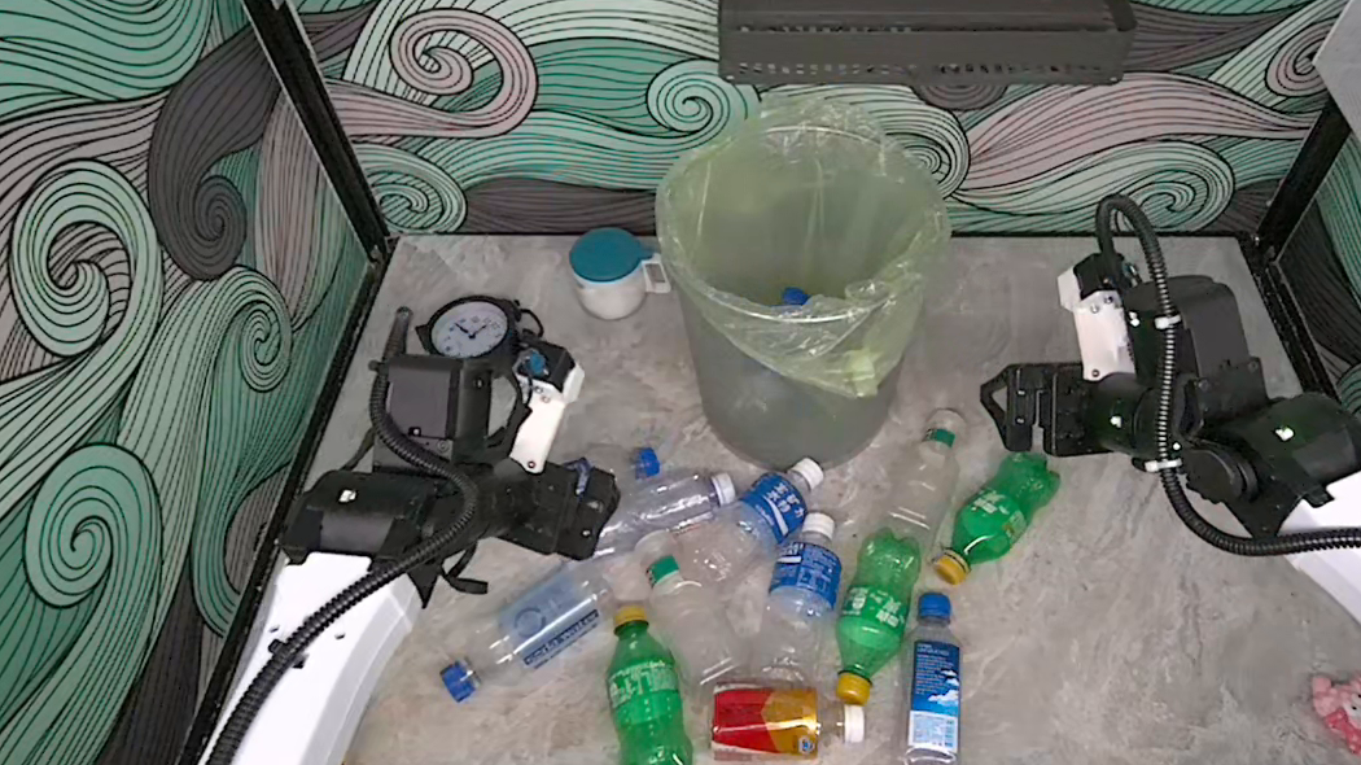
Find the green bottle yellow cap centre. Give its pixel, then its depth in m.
(874, 607), 0.851 m
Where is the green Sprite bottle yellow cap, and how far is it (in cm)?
(644, 685), 80.8 cm
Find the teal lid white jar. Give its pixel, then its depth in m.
(613, 270), 1.103 m
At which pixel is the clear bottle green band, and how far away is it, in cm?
(701, 637), 89.2 cm
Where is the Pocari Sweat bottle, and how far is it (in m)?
(806, 582), 0.873 m
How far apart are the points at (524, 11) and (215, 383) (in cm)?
50.0
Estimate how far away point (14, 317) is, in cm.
69.6
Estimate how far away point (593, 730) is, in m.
0.84
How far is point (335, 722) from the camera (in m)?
0.46
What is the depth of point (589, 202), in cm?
122.2
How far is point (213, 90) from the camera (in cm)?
93.5
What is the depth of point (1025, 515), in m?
0.94
